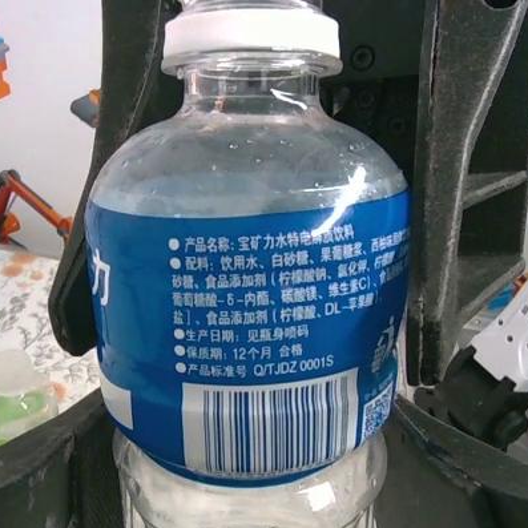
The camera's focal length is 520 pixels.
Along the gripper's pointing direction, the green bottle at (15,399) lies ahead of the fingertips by 5 inches.
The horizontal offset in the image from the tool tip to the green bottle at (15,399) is 7 inches left.
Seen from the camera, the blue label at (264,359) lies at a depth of 3 inches.
